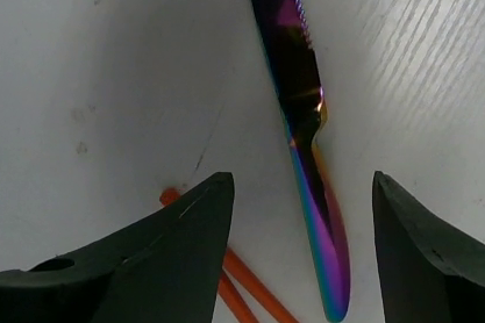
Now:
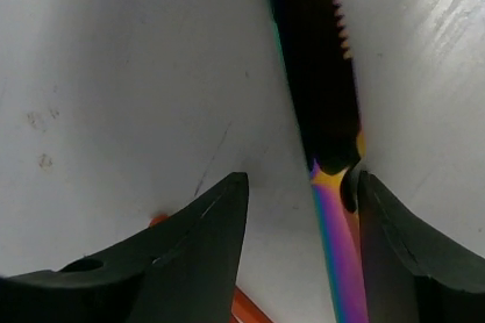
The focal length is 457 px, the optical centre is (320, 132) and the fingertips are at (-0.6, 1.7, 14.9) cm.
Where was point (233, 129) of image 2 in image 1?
[226, 113]
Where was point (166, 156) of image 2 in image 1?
[175, 137]
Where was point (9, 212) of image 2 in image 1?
[49, 195]
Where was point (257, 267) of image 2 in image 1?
[246, 227]
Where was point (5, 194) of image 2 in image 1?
[47, 179]
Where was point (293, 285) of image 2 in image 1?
[277, 240]
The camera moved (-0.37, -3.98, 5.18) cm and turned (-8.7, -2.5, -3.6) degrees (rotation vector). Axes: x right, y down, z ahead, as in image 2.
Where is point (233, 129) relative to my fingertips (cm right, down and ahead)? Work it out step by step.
Match in image 1: (226, 113)
Lens distortion: small
Corrected for the turn = (226, 113) rotated by (8.7, 2.5, 3.6) degrees = (249, 38)
Parallax in y = 38 - 129 = -91 px
Pixels from centre = 38 - 132 = -94 px
Depth = (focal length * move down - pixels from centre * move ahead) / parallax = (457 * (-3.98) - (-94) * 5.18) / (-91) = (-1818.86 - (-486.92)) / (-91) = -1331.94 / (-91) = 14.6 cm
Right of the camera = (x - centre x) * depth / focal length = (233 - 320) * 14.6 / 457 = -2.8 cm
Down from the camera = (y - centre y) * depth / focal length = (129 - 132) * 14.6 / 457 = -0.1 cm
Offset = (right, down, depth) - fingertips = (-2.8, -0.1, 14.6) - (-0.6, 1.7, 14.9) = (-2.2, -1.8, -0.3) cm
Between the fingers? maybe
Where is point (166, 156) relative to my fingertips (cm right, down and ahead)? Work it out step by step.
Match in image 1: (175, 137)
Lens distortion: small
Corrected for the turn = (175, 137) rotated by (8.7, 2.5, 3.6) degrees = (197, 59)
Parallax in y = 59 - 156 = -97 px
Pixels from centre = 59 - 132 = -73 px
Depth = (focal length * move down - pixels from centre * move ahead) / parallax = (457 * (-3.98) - (-73) * 5.18) / (-97) = (-1818.86 - (-378.14)) / (-97) = -1440.72 / (-97) = 14.9 cm
Right of the camera = (x - centre x) * depth / focal length = (166 - 320) * 14.9 / 457 = -5.0 cm
Down from the camera = (y - centre y) * depth / focal length = (156 - 132) * 14.9 / 457 = 0.8 cm
Offset = (right, down, depth) - fingertips = (-5.0, 0.8, 14.9) - (-0.6, 1.7, 14.9) = (-4.4, -0.9, 0.0) cm
Between the fingers? maybe
